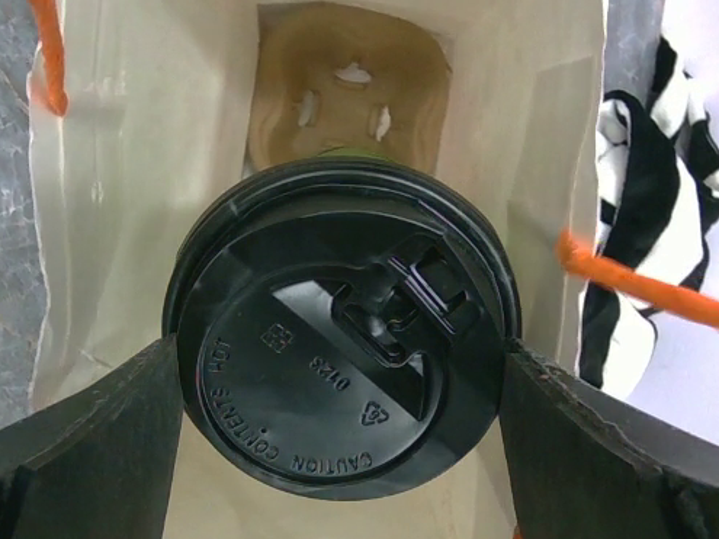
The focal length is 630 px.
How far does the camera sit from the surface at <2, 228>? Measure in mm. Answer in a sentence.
It's about 308 mm away.
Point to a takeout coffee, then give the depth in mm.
<339, 330>, 145 mm
